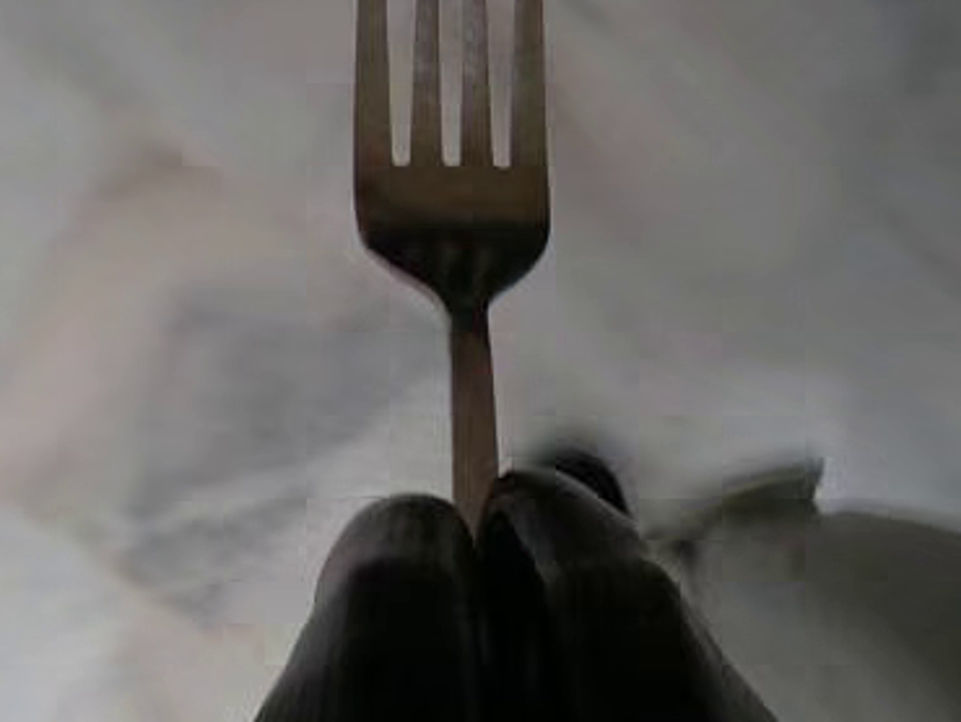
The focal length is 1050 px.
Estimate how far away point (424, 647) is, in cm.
6.9
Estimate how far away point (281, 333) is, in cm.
67.5
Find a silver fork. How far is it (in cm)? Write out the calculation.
Pixel: (461, 229)
Endpoints: (357, 198), (546, 198)
Size in pixels = 546 − 357 = 189 px
True size ≈ 2.2 cm
Distance = focal length × true size / size in pixels = 1050 × 2.2 / 189 = 12.2 cm
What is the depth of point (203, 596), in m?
0.685
